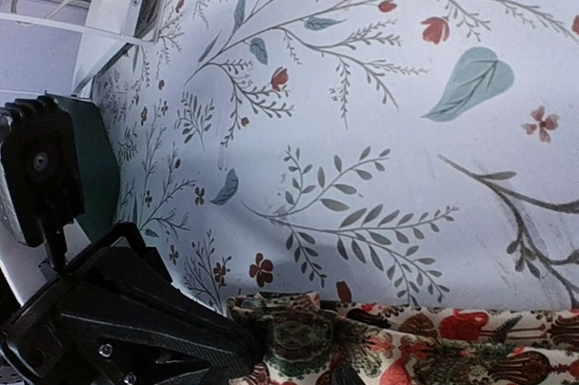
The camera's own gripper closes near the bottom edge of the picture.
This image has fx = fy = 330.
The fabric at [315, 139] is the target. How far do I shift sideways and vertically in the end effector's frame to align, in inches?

Right 0.6 in, up 2.3 in.

